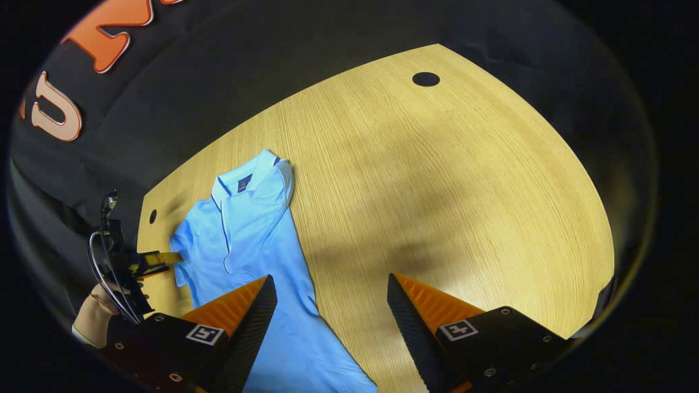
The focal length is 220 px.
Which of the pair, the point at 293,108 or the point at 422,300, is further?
the point at 293,108

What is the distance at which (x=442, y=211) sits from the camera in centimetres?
25.0

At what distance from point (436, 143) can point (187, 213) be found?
1.779 feet

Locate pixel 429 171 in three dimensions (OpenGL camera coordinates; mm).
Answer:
(108, 36, -277)

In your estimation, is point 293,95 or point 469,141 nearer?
point 469,141

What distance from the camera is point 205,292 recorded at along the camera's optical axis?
30.5 cm

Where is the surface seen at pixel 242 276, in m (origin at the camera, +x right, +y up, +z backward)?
(-0.164, -0.145, -0.291)

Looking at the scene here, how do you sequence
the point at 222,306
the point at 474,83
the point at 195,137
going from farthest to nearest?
the point at 195,137 > the point at 474,83 > the point at 222,306

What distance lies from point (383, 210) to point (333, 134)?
0.180 metres

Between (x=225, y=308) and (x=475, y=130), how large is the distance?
36.6 centimetres

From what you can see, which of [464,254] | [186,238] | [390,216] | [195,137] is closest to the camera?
[464,254]

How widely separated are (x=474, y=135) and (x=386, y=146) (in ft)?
0.454

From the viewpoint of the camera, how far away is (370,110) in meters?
0.358

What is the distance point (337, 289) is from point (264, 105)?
47.2cm

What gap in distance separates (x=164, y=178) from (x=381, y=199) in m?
0.704

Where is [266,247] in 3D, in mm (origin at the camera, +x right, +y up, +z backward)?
(-121, -88, -299)

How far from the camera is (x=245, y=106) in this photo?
43.0 cm

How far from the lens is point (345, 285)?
24.9cm

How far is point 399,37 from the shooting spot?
0.352 meters

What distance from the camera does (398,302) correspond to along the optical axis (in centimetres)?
11.9

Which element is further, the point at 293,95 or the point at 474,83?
the point at 293,95

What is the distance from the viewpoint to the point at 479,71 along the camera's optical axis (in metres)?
0.315

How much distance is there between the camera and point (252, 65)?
320 mm
